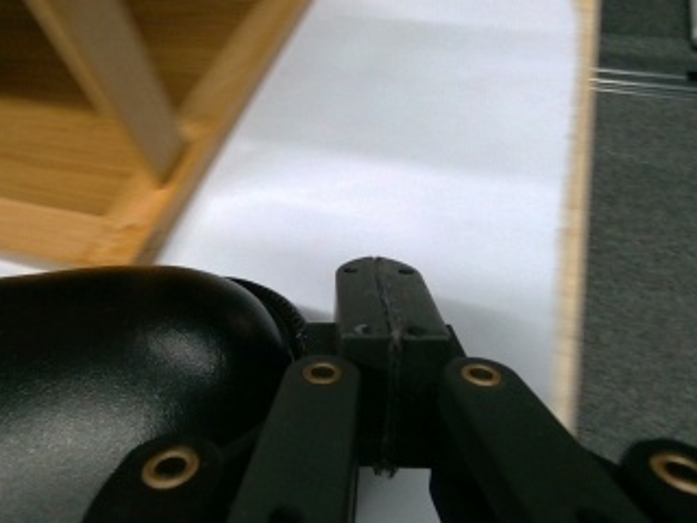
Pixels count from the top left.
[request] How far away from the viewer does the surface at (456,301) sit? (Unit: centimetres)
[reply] 13.8 centimetres
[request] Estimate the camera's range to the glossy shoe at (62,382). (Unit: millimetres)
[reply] 72 millimetres
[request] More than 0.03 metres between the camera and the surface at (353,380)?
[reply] Yes
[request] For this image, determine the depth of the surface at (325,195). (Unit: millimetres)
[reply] 164 millimetres
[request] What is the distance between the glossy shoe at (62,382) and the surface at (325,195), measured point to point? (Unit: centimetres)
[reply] 10.8 centimetres
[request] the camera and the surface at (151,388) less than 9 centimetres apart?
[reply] Yes
